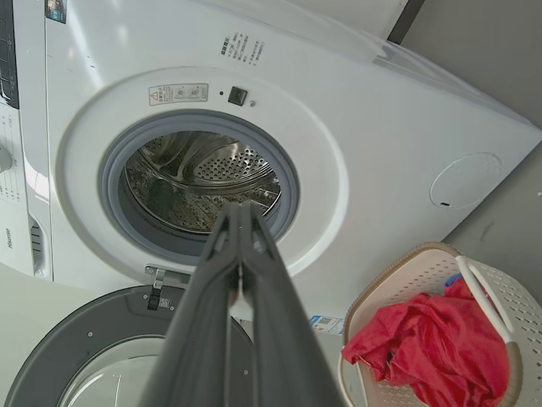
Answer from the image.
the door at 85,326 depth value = 54.3 cm
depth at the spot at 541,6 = 57.2 cm
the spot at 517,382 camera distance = 35.0 cm
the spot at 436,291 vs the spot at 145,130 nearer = the spot at 145,130
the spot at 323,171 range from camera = 51.6 cm
